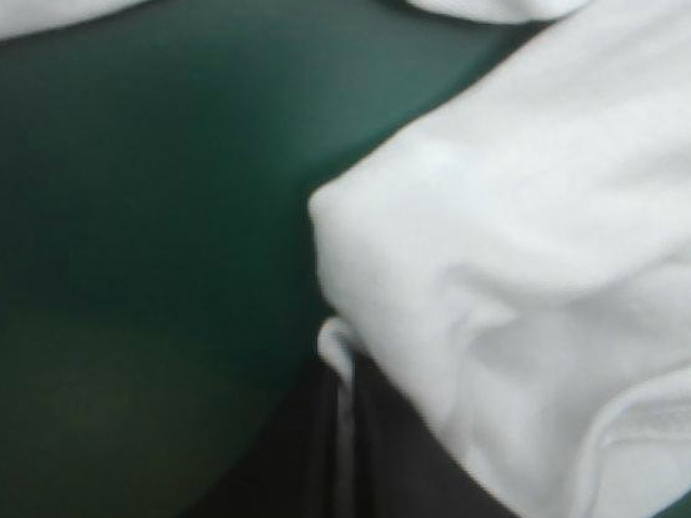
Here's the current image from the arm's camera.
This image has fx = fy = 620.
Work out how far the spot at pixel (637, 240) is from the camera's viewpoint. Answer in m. Approximately 0.103 meters.
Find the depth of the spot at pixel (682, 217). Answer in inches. Approximately 4.1 inches.
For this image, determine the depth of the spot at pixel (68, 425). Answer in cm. Approximately 11.1 centimeters.
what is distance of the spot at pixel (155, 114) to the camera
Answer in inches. Approximately 3.7 inches.
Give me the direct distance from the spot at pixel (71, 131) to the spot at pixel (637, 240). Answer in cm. Approximately 9.2 centimeters.
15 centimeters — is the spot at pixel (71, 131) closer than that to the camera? Yes.
